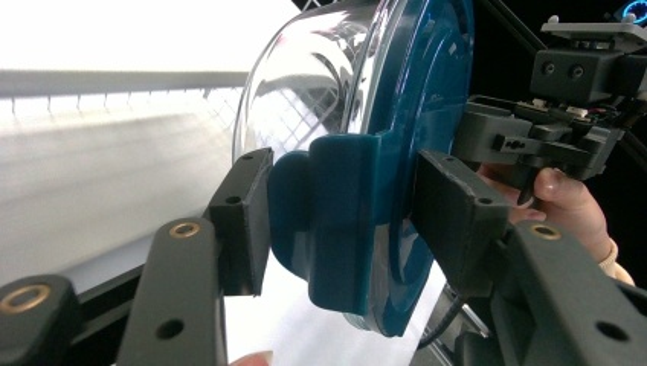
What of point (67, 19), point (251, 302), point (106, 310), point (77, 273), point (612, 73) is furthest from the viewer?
point (67, 19)

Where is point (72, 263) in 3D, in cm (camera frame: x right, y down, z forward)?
(-19.3, 6.3, 25.3)

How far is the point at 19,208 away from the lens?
252 mm

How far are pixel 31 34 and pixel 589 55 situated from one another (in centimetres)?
53.0

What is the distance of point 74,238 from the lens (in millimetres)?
262

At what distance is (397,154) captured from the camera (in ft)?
0.322

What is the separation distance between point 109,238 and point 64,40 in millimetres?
280

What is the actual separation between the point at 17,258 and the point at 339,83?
0.269m

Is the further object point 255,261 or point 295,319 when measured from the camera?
point 295,319

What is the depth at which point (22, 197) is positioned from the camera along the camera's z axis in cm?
25.8

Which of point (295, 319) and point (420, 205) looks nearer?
point (420, 205)

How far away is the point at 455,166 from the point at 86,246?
290 mm

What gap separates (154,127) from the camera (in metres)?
0.385

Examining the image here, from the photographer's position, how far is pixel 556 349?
0.051 meters

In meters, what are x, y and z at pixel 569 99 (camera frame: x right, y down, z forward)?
(0.163, -0.054, 0.215)

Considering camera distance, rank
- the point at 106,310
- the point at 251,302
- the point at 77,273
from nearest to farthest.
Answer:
the point at 106,310 → the point at 77,273 → the point at 251,302

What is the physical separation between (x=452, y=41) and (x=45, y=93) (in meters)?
0.384

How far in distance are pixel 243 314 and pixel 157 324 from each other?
303 mm

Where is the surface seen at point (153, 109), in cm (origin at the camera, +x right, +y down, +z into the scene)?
(-20.6, -9.0, 40.3)

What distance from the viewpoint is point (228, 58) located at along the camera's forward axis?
0.589 metres

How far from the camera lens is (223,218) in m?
0.079

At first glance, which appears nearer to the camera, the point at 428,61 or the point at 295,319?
the point at 428,61

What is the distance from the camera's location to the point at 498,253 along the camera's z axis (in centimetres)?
7.6
